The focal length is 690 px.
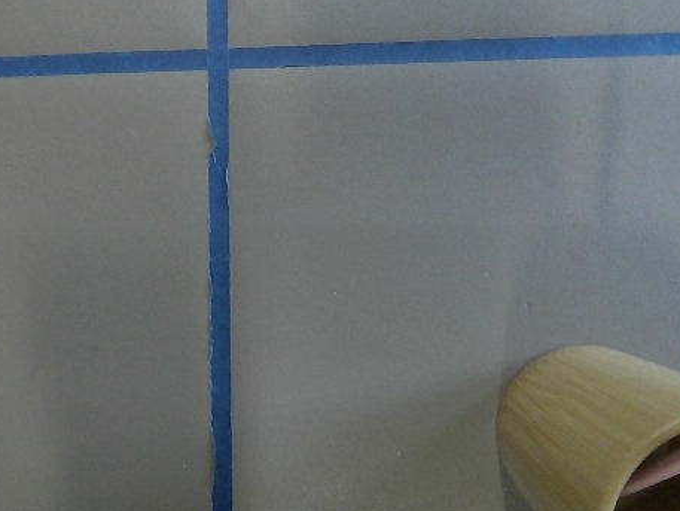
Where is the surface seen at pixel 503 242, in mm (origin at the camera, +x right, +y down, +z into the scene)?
(76, -6, 329)

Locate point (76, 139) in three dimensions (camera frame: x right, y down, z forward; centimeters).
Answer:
(-12.8, -5.6, 32.7)

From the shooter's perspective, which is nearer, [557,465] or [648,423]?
[648,423]

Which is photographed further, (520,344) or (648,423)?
(520,344)

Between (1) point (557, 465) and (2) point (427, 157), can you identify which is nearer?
(1) point (557, 465)

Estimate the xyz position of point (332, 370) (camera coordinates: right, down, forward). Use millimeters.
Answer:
(-4, 55, 328)

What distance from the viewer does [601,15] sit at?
0.329 meters

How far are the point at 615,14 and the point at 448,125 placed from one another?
91 mm

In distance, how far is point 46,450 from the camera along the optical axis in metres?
0.326

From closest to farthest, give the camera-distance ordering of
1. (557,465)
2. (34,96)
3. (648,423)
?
(648,423) < (557,465) < (34,96)

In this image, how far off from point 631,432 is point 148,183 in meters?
0.231

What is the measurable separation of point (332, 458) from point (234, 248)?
0.111 m

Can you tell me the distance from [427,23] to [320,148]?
77 millimetres

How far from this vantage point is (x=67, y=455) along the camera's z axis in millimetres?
326

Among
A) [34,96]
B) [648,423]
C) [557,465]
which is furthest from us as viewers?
[34,96]

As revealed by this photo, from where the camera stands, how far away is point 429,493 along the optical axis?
0.328 m

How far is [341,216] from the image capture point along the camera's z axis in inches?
12.92

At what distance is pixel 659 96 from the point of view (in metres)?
0.329

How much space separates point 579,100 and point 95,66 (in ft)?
0.753

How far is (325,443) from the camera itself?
328 mm

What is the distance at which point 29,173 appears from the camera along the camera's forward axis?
0.326 metres

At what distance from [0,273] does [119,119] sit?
0.095m

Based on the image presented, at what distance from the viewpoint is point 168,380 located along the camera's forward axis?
12.87 inches
